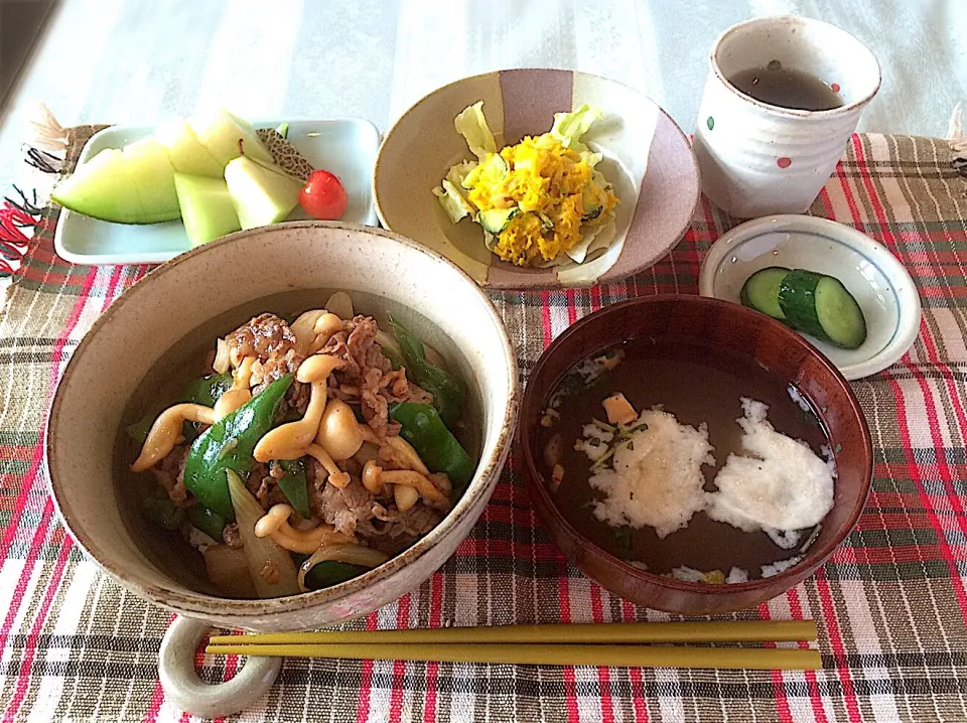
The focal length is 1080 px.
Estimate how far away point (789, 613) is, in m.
0.378
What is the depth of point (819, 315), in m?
0.439
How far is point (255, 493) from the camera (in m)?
0.344
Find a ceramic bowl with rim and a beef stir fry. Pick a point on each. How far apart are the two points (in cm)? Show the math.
Ceramic bowl with rim: pixel (223, 294), depth ≈ 37.2 cm
Beef stir fry: pixel (305, 452), depth ≈ 34.2 cm
Offset in the image plane ≈ 6.2 cm
Depth offset = 37.2 - 34.2 = 3.0 cm
Total distance = sqrt(offset in the image plane^2 + depth offset^2) = sqrt(6.2^2 + 3.0^2) = 6.9 cm
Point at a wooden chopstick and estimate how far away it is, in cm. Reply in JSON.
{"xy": [558, 654], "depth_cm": 36.4}
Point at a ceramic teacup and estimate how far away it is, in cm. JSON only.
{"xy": [772, 133], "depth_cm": 46.1}
